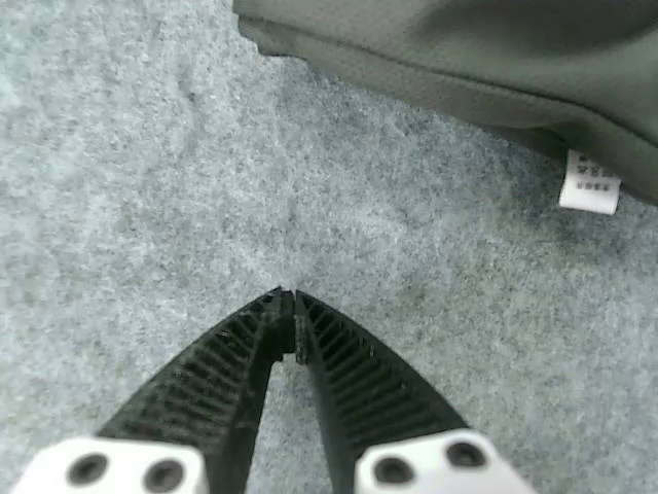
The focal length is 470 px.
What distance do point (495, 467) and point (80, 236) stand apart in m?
0.118

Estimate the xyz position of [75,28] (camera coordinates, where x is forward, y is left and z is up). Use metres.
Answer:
(0.134, 0.071, 0.061)

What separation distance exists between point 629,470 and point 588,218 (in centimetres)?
7.8

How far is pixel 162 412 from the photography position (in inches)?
3.34

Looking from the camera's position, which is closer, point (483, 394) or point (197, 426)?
point (197, 426)

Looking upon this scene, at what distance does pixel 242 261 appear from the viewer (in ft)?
0.444

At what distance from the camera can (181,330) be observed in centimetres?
13.3

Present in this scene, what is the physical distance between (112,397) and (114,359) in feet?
0.035

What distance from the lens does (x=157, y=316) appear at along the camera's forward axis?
133 millimetres

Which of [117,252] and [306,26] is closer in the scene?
[306,26]

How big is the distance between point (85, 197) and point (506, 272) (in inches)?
4.89

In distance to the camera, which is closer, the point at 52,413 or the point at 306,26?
the point at 306,26

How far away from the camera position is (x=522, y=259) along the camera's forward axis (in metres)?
0.141

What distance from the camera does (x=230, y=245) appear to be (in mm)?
135

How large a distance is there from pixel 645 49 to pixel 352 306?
93 millimetres

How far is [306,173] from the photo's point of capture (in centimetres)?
13.8

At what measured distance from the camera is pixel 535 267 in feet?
0.464

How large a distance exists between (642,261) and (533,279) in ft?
0.117

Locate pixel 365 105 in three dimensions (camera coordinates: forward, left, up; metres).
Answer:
(0.140, -0.013, 0.040)

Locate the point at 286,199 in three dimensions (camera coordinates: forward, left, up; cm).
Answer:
(13.7, 1.1, 1.2)

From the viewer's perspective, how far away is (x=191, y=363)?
0.097 m
